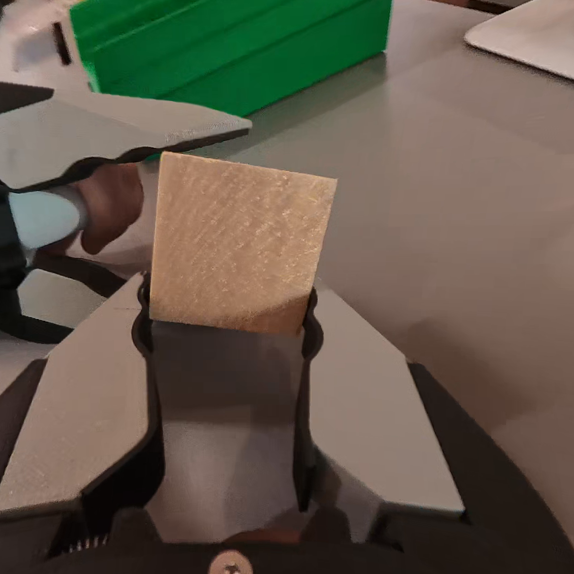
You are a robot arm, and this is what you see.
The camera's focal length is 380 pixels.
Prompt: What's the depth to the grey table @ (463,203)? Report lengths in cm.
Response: about 25.9 centimetres

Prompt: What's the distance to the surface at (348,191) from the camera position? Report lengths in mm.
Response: about 286 millimetres

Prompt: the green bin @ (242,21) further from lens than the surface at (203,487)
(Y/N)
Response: Y

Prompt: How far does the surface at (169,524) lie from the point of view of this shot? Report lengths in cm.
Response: about 15.5 centimetres

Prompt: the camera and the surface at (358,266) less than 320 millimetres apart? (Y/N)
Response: Y

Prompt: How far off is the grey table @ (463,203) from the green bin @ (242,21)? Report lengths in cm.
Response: about 22.8 centimetres

